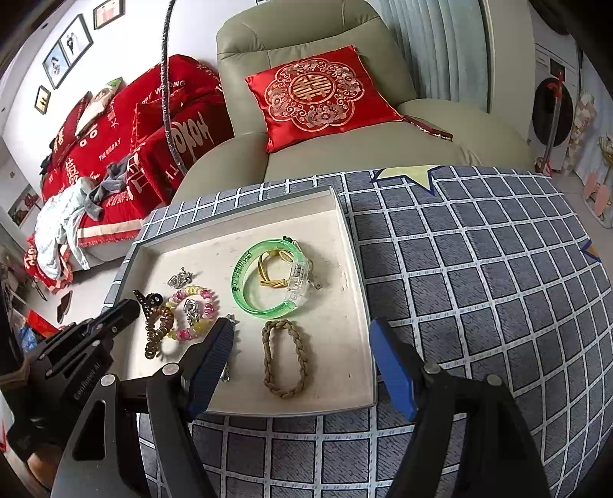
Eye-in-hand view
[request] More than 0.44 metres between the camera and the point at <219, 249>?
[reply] no
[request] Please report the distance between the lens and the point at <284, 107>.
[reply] about 0.602 metres
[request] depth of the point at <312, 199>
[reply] about 0.253 metres
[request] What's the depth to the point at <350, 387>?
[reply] about 0.155 metres
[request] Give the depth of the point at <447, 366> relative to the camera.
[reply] about 0.141 metres
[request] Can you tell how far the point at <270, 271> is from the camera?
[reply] about 0.236 metres
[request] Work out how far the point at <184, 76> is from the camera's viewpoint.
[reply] about 0.880 metres
